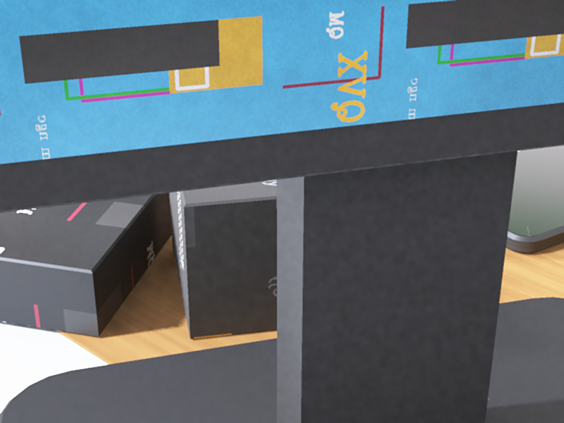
The picture puts the box at (77, 260) at a depth of 37.2 centimeters.
From the camera's viewpoint, the farther of pixel (101, 410) and pixel (68, 26) is pixel (101, 410).
Comparing how far pixel (110, 249) and pixel (223, 153) are from the camera, the nearer is pixel (223, 153).
Measured from the camera, pixel (563, 417) sits behind pixel (477, 295) by 5.0 centimeters.
Measured from the camera, pixel (259, 271) is 37.0 centimeters away.
Pixel (477, 295) and the box at (77, 260) are 15.8 centimeters apart.
